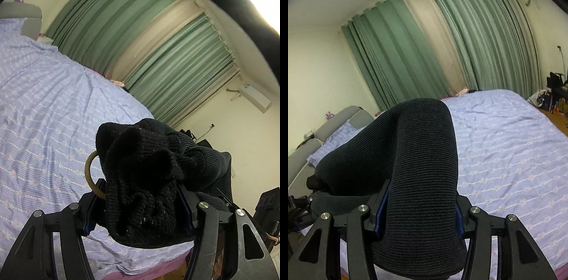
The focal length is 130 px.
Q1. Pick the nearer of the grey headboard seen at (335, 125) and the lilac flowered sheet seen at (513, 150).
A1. the lilac flowered sheet

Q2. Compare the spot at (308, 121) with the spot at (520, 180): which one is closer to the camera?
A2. the spot at (520, 180)

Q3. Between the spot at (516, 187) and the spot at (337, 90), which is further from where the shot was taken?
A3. the spot at (337, 90)

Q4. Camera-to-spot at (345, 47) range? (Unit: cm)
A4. 168 cm

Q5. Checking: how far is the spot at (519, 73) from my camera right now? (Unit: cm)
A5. 171 cm

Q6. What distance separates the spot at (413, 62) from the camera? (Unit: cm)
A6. 195 cm

